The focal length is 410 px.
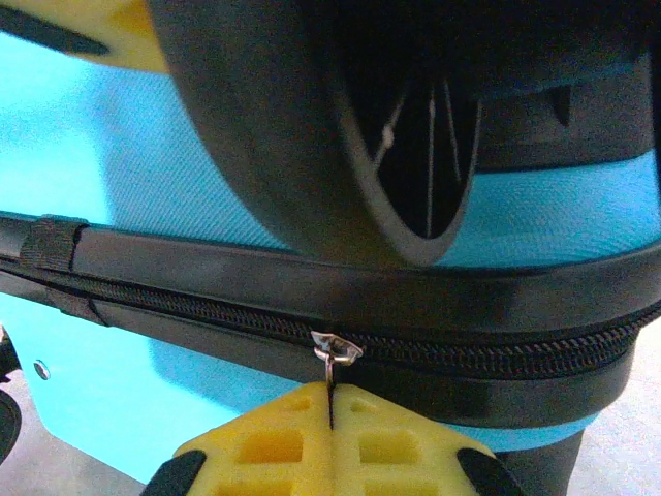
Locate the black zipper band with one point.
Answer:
(155, 293)

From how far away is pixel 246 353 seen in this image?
0.110m

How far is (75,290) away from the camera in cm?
13.4

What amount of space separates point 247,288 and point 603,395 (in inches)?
3.37

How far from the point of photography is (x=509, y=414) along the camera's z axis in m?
0.089

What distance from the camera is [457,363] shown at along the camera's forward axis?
8.7cm

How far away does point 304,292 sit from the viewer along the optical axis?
9.4cm

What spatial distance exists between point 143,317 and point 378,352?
74 mm

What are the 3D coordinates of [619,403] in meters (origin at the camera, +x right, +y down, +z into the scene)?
(0.192, 0.101, 0.263)

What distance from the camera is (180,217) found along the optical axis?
0.107m

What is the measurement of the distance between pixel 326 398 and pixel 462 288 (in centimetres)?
3.5

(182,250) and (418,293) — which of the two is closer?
(418,293)

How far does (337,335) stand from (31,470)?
263mm

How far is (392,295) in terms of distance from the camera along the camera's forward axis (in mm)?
87

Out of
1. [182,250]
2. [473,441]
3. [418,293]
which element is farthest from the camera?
[182,250]

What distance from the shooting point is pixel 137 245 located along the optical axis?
0.371ft

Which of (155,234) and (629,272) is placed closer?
(629,272)

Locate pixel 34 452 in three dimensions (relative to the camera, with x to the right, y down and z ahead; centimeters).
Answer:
(-18.6, 12.9, 25.7)
